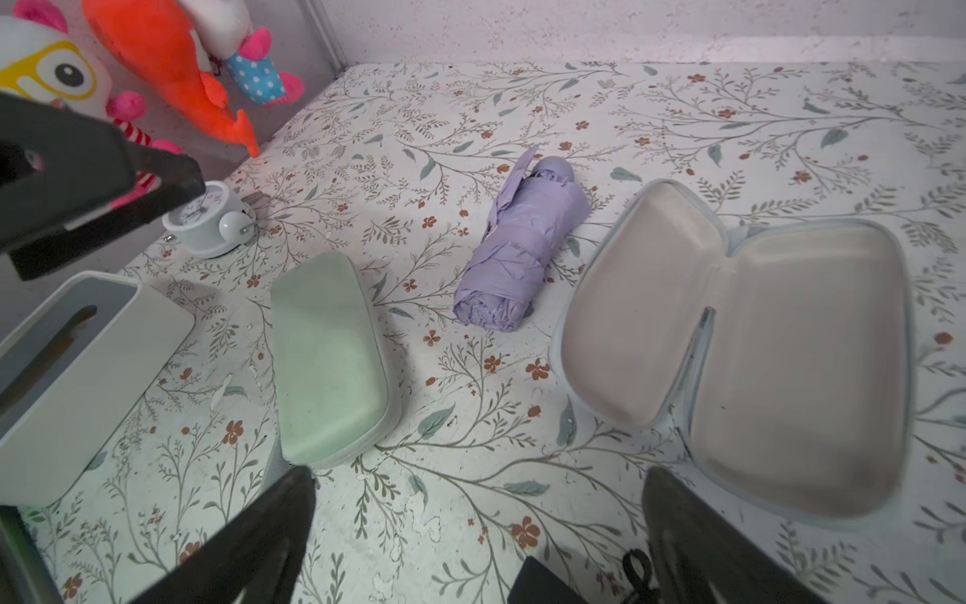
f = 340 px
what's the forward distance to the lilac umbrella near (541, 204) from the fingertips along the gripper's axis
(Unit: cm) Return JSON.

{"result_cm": 22.2}

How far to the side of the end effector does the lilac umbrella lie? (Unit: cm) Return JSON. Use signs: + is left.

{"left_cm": -5.0}

